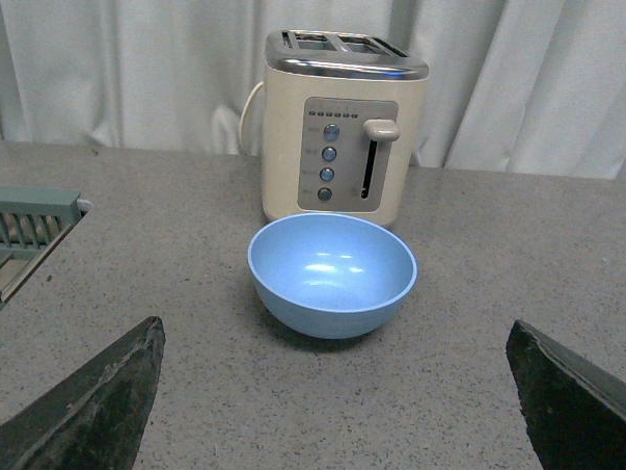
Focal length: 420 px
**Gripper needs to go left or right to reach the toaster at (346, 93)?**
right

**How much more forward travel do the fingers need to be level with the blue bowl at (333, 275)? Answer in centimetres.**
26.1

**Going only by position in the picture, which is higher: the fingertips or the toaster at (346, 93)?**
the toaster at (346, 93)

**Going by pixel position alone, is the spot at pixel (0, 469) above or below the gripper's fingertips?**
below

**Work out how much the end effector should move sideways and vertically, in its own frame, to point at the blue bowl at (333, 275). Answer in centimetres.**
2.9 right and 15.1 down

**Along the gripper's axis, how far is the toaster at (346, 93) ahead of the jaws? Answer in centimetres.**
32.0

